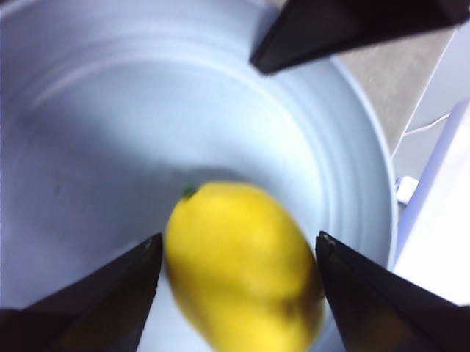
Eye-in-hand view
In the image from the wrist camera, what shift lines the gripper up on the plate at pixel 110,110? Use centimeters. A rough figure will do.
left by 7, up by 4
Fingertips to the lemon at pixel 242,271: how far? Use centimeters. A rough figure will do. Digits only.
2
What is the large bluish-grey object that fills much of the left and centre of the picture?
A round plate or dish
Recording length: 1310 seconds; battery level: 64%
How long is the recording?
The recording is 1310 seconds long.
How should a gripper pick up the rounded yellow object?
Close the fingers gently on opposite sides of it so that it isn't squashed and doesn't roll away.
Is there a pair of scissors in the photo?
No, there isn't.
